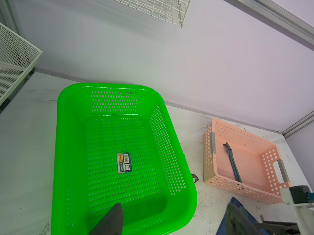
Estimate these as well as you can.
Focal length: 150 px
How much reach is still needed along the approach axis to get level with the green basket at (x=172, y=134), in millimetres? About 298 millimetres
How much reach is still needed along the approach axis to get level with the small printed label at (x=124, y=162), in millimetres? About 270 millimetres
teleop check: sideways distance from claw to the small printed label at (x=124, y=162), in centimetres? 13.6 centimetres to the left
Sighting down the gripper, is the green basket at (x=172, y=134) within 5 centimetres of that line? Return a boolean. False
